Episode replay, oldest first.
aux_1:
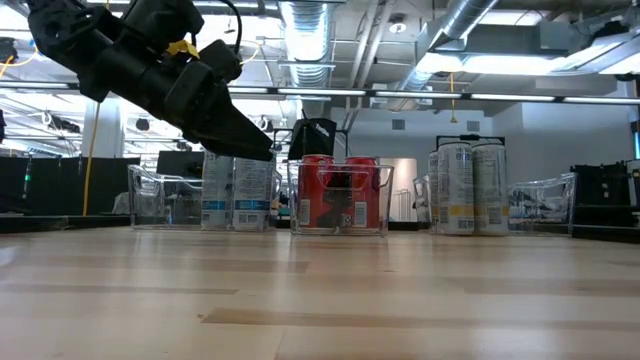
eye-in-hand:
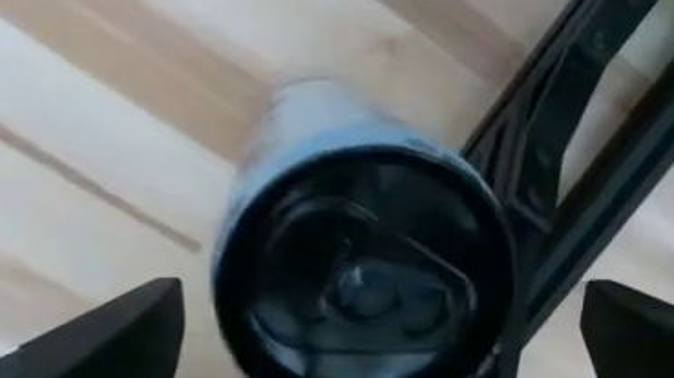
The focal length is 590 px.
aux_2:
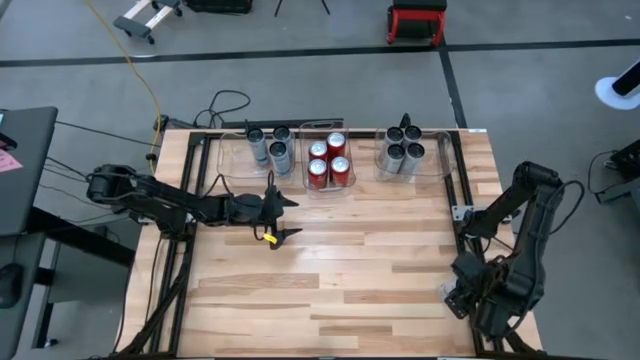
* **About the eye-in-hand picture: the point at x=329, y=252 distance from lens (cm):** 10
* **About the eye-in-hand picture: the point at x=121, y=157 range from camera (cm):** 25
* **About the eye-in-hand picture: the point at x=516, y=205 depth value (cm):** 21
